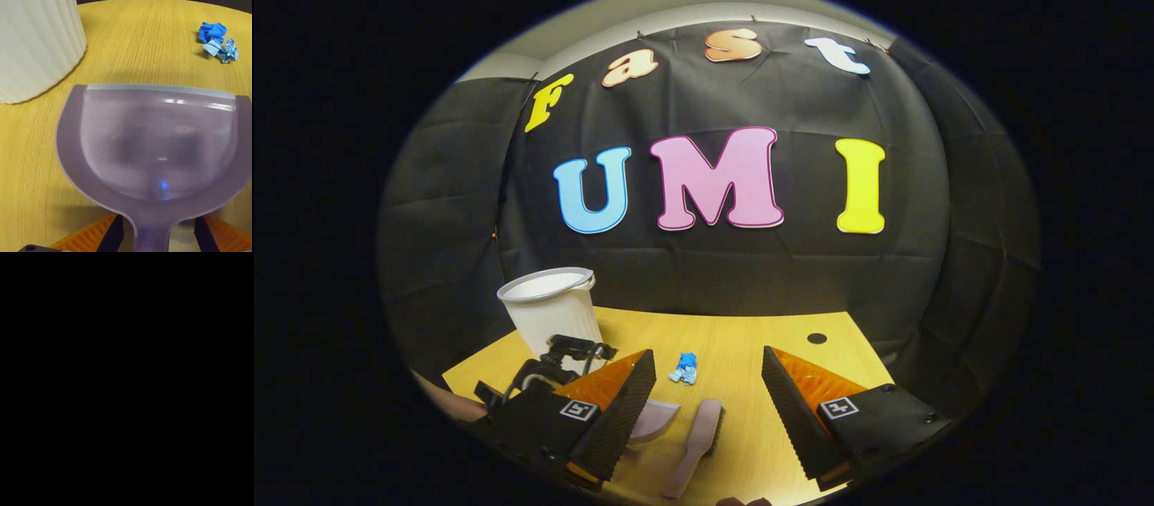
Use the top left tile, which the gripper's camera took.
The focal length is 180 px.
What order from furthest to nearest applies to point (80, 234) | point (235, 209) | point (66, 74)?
point (66, 74)
point (235, 209)
point (80, 234)

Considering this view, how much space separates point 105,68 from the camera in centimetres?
24.6

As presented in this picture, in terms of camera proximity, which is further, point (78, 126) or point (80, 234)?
point (78, 126)

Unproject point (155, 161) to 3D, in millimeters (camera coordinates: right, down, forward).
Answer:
(28, 38, 167)

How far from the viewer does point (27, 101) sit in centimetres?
24.3

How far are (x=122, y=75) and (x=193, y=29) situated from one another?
0.18 m

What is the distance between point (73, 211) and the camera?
164 mm

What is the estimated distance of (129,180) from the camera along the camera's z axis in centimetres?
16.2

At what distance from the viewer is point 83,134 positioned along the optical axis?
18.3 cm

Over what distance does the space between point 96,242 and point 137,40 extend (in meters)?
0.31

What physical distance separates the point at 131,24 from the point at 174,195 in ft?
1.11

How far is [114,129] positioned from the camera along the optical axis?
0.18 m

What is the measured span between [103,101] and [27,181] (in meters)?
0.14

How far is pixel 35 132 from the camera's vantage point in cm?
21.5

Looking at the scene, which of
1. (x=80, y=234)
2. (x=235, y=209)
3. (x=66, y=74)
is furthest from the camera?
(x=66, y=74)

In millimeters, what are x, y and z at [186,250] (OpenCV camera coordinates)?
(55, 136, 129)

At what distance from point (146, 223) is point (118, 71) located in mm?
212

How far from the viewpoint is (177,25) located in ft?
0.95

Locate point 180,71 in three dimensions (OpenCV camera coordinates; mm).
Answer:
(71, -88, 231)

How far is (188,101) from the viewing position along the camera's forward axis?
0.580ft

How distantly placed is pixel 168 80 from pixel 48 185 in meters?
0.20

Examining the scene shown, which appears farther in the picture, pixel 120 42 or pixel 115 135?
pixel 120 42

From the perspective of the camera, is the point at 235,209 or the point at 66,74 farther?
the point at 66,74
